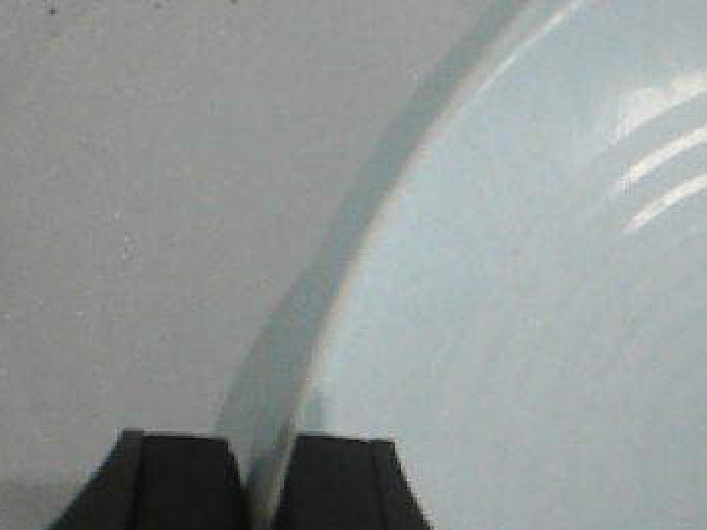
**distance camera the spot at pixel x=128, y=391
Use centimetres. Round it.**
20 centimetres, roughly.

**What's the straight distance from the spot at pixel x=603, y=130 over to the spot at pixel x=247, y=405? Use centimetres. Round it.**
About 10 centimetres.

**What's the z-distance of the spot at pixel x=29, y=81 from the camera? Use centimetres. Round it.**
I'd say 18 centimetres.

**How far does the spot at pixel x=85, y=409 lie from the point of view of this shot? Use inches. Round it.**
8 inches or so.

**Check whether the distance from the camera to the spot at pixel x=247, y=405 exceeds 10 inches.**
No

